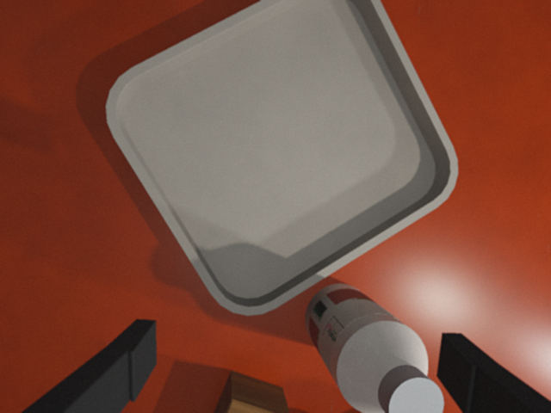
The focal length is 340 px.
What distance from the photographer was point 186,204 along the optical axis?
0.271 m

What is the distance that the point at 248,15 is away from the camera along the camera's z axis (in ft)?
0.825

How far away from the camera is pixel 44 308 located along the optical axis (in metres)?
0.263

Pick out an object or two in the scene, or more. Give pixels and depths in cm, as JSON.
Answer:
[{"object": "tray", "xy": [283, 144], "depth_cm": 28.0}, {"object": "bottle", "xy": [370, 354], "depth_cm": 19.6}]

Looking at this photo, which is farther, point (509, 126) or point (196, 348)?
point (509, 126)

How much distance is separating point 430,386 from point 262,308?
0.126 meters

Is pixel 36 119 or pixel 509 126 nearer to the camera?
pixel 36 119

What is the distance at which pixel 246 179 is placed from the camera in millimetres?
277

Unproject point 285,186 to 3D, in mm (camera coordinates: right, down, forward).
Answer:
(8, -17, 282)

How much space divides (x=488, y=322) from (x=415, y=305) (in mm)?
76

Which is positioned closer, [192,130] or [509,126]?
[192,130]

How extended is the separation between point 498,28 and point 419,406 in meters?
0.319

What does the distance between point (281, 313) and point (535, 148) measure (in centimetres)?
27.8

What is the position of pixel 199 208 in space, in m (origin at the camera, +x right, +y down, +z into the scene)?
(-0.061, 0.002, 0.273)

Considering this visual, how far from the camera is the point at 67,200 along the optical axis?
26.2cm

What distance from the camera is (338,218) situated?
28.9cm

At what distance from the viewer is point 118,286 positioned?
270 mm

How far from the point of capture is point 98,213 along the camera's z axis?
265mm
